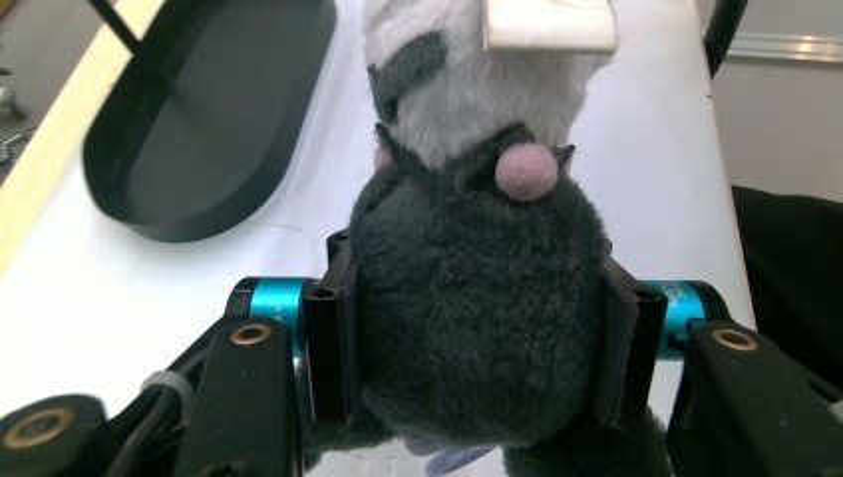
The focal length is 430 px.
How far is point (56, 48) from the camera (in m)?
1.529
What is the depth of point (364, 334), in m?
0.078
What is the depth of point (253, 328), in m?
0.069
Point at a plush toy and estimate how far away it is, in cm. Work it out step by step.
Location: (482, 243)
Endpoints: (486, 52), (486, 448)
Span in pixels = 448 − 52 = 396 px
Actual span ≈ 6.8 cm
Depth = focal length × actual span ÷ span in pixels = 430 × 6.8 ÷ 396 = 7.4 cm
